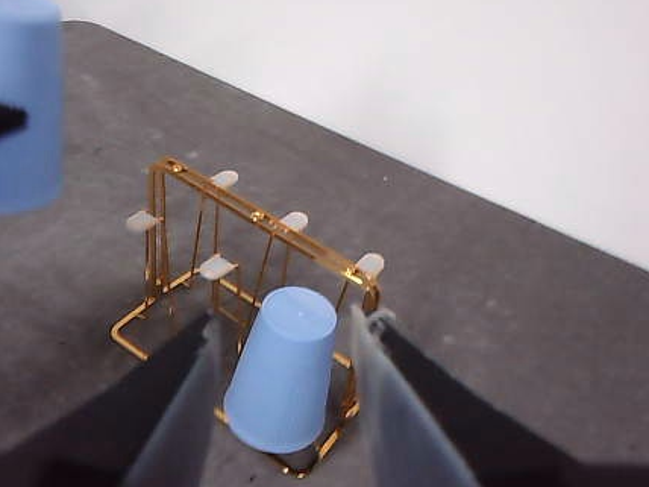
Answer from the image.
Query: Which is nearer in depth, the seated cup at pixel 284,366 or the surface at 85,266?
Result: the seated cup at pixel 284,366
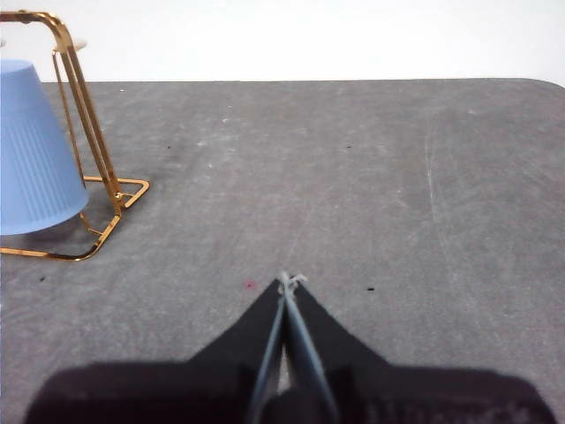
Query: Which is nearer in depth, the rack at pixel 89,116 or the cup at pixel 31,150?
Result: the cup
